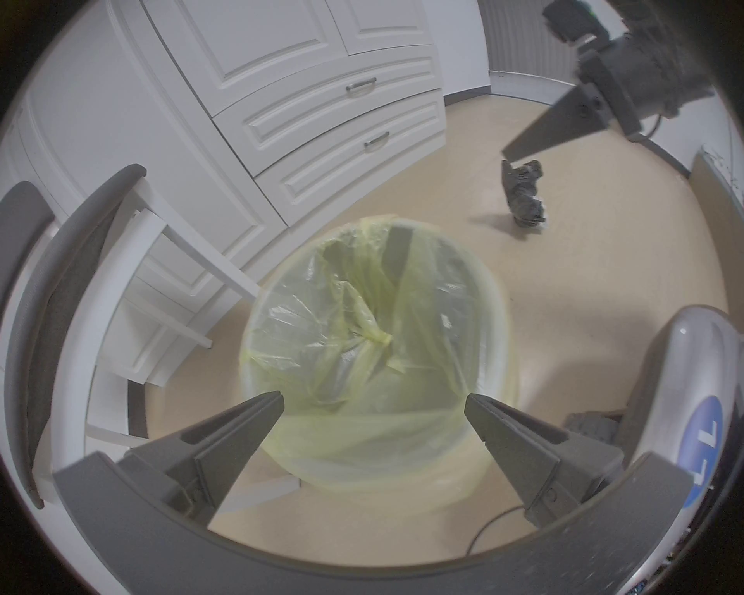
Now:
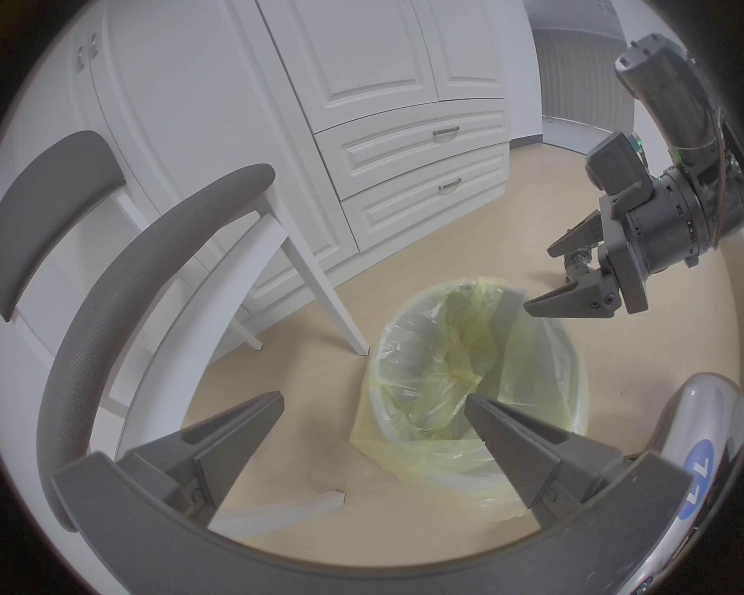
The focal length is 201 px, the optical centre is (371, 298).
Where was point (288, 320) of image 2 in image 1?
[233, 311]
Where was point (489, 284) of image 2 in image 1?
[373, 224]
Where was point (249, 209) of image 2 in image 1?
[130, 209]
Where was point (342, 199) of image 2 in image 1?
[255, 175]
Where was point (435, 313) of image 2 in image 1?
[310, 270]
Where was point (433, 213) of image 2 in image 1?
[363, 173]
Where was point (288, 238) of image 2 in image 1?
[169, 228]
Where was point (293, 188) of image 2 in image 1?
[201, 176]
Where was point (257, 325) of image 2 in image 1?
[204, 323]
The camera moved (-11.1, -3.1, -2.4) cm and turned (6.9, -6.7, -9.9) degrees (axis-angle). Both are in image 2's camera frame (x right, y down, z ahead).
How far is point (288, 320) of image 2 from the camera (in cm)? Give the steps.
Match in image 1: (233, 311)
Lens distortion: too large to triangulate
Depth ≈ 64.8 cm
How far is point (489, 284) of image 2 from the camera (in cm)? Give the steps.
Match in image 1: (373, 224)
Lens distortion: too large to triangulate
Depth ≈ 23.7 cm
